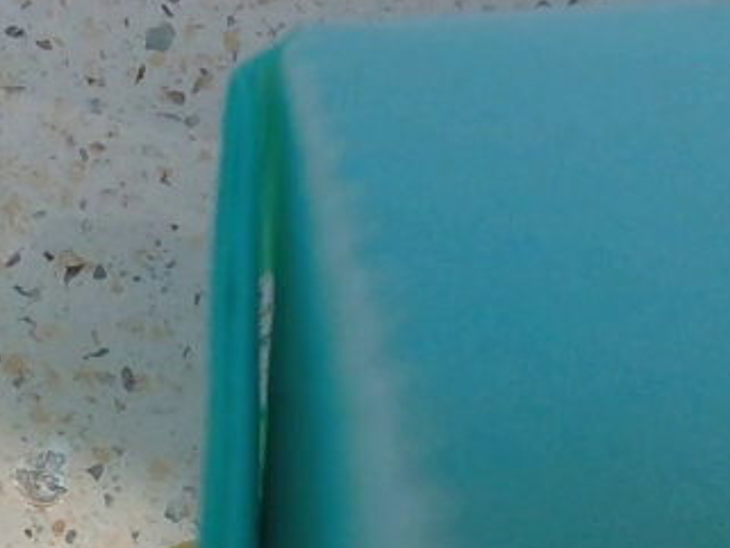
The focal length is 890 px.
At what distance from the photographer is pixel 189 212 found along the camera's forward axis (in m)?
0.139

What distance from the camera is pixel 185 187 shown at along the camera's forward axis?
0.455 feet

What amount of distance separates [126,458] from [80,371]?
0.050 ft

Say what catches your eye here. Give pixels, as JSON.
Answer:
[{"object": "wall", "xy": [619, 408]}]

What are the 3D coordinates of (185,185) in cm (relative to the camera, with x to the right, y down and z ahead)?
(-2.9, -1.4, 13.9)

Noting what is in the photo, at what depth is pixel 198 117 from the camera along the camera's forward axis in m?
0.140

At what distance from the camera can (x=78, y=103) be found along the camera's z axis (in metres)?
0.134

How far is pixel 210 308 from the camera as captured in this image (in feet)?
0.460

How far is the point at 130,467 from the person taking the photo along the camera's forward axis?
0.442 ft

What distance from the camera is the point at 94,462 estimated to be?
0.133 metres

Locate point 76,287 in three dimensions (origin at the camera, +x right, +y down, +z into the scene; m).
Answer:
(-0.045, 0.002, 0.133)

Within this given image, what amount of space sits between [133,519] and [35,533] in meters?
0.015

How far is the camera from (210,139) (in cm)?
14.1
